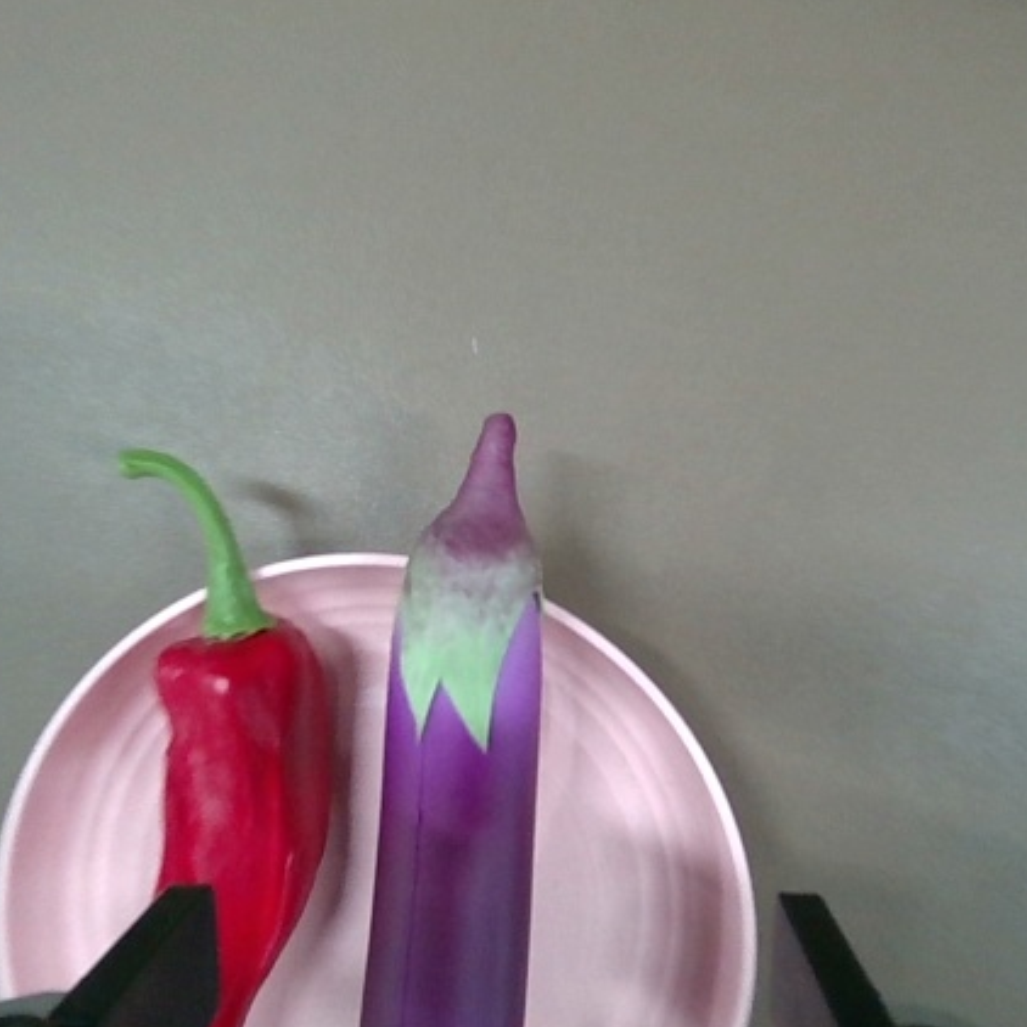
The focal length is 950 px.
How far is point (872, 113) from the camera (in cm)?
25.5
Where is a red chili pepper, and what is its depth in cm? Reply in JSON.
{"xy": [244, 775], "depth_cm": 22.4}
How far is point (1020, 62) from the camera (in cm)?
25.3
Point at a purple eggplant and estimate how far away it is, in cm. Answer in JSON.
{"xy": [461, 850], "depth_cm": 20.6}
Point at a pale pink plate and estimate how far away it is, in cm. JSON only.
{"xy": [633, 799], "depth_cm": 25.3}
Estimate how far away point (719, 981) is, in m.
0.245
